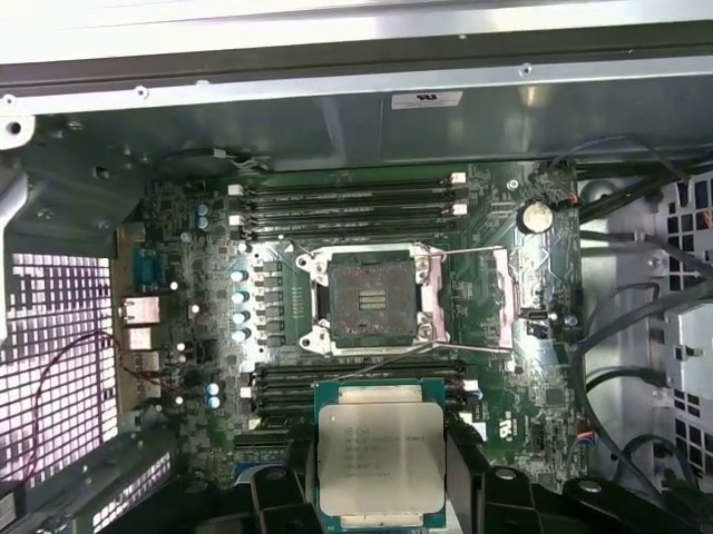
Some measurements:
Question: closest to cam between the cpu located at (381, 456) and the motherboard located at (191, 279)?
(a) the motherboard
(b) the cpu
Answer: b

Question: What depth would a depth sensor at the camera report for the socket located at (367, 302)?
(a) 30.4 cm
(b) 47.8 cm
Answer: a

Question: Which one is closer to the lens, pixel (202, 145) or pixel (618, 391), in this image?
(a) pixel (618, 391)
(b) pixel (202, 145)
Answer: b

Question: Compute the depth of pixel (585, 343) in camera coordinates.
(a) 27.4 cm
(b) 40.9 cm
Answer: a

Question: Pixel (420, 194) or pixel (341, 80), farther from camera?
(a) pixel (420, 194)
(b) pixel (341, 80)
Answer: a

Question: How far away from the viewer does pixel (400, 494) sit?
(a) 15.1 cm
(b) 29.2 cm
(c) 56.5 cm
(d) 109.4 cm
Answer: a

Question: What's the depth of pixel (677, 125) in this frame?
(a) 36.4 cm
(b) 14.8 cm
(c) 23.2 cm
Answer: c

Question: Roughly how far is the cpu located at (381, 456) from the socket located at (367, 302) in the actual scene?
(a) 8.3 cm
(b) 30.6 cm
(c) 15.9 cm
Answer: c

